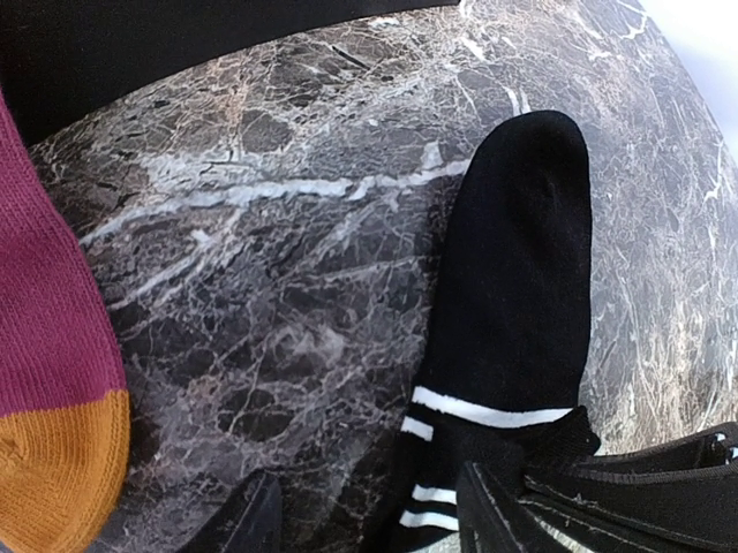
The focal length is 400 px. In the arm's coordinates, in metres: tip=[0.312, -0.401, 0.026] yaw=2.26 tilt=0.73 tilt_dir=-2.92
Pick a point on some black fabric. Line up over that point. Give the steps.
Black fabric: at (50, 74)
Spot straight below the gripper: (351, 475)
Error right in the image ≈ -0.095 m
Error up in the image ≈ 0.105 m
Image right, in the arm's axes = (cos(yaw), sin(yaw)) = (cos(2.26), sin(2.26)) = (-0.636, 0.772)
Image up, in the arm's axes = (-sin(yaw), cos(yaw)) = (-0.772, -0.636)
Move = error right × image right + error up × image up = -0.095 × (-0.636, 0.772) + 0.105 × (-0.772, -0.636) = (-0.021, -0.140) m
New position = tip + move = (0.312, -0.401) + (-0.021, -0.140) = (0.291, -0.541) m
Distance to move = √((-0.021)² + (-0.140)²) = 0.142 m
Lined up before moving (within 0.02 m)? 0.142 ≥ 0.02, so no
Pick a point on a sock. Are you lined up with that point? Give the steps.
Sock: at (501, 369)
Spot straight below the gripper: (351, 475)
Error right in the image ≈ 0.048 m
Error up in the image ≈ 0.029 m
Image right, in the arm's axes = (cos(yaw), sin(yaw)) = (cos(2.26), sin(2.26)) = (-0.636, 0.772)
Image up, in the arm's axes = (-sin(yaw), cos(yaw)) = (-0.772, -0.636)
Move = error right × image right + error up × image up = 0.048 × (-0.636, 0.772) + 0.029 × (-0.772, -0.636) = (-0.053, 0.019) m
New position = tip + move = (0.312, -0.401) + (-0.053, 0.019) = (0.259, -0.382) m
Distance to move = √((-0.053)² + 0.019²) = 0.056 m
Lined up (within 0.02 m)? 0.056 ≥ 0.02, so no
